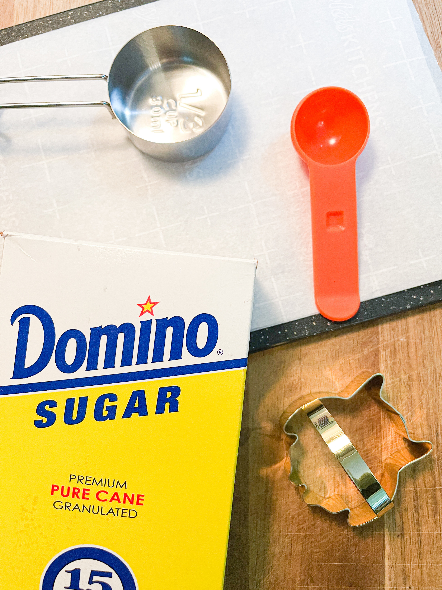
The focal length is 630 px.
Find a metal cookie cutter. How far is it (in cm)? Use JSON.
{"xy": [348, 453], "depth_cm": 31.2}
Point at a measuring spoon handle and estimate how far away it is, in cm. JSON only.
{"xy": [335, 238], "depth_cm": 32.3}
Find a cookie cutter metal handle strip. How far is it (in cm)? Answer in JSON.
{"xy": [348, 457], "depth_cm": 31.2}
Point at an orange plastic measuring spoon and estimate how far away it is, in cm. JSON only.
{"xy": [333, 192], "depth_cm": 32.4}
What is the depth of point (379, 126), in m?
0.34
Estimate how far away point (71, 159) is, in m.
0.34
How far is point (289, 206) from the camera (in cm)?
33.8
